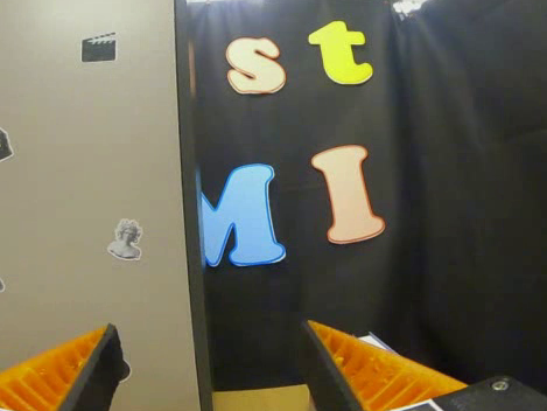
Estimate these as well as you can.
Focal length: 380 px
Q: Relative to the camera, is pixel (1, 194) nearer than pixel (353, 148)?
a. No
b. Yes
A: b. Yes
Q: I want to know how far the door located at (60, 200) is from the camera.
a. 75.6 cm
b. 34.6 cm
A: b. 34.6 cm
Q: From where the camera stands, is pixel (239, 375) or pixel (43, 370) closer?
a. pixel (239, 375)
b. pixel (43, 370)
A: b. pixel (43, 370)
